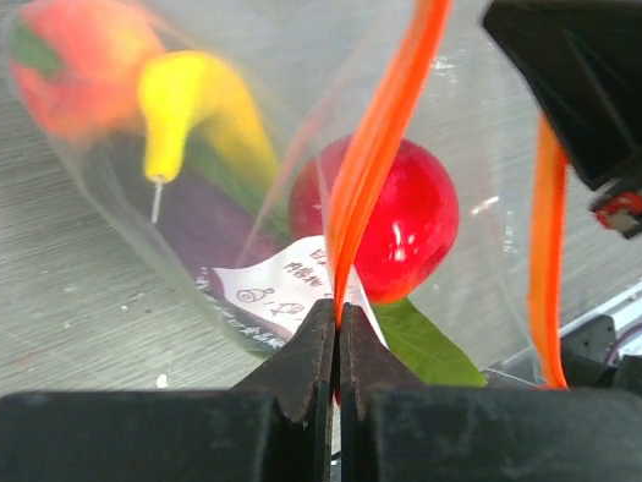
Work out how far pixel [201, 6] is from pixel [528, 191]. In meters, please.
0.330 meters
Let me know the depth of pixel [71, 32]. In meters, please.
0.293 meters
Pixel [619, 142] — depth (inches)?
6.2 inches
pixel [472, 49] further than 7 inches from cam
yes
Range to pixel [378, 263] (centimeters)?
20.2 centimeters
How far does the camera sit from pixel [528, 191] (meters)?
0.459 meters
